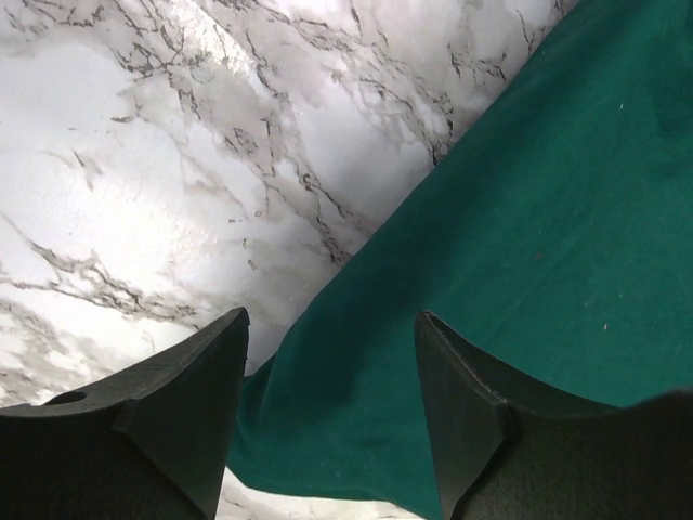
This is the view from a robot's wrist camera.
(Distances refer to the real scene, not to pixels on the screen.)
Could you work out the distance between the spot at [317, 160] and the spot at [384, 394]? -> 117 millimetres
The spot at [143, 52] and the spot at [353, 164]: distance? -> 107 millimetres
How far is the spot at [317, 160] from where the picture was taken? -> 215 millimetres
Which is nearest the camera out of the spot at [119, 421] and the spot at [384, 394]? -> The spot at [119, 421]
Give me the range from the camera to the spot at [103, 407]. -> 66 millimetres
